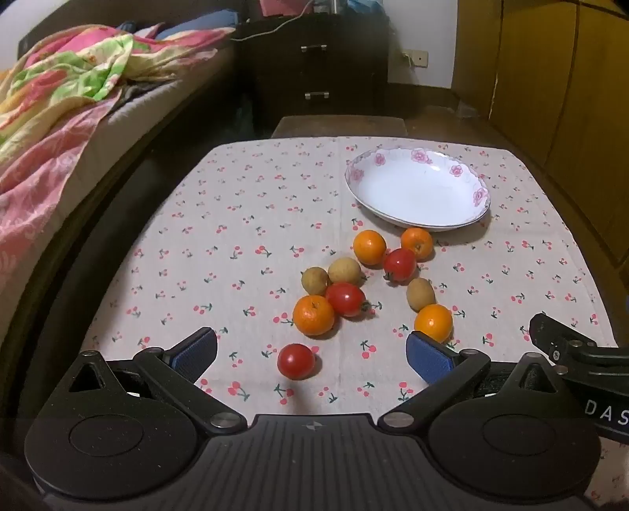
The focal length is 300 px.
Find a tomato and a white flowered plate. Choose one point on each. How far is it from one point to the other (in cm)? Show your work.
Tomato: at (295, 359), depth ≈ 21.2 cm
White flowered plate: at (424, 188), depth ≈ 37.2 cm
Offset in the image plane ≈ 24.0 cm
Depth offset = 37.2 − 21.2 = 16.0 cm
Total distance = √(offset in the image plane² + depth offset²) = √(24.0² + 16.0²) = 28.8 cm
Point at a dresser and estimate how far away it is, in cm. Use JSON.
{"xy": [322, 63], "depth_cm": 90.3}
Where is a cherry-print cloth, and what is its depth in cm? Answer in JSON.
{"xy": [263, 212], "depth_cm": 36.1}
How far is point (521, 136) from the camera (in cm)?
79.6
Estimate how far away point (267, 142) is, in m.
0.502
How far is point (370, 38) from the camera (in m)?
0.821
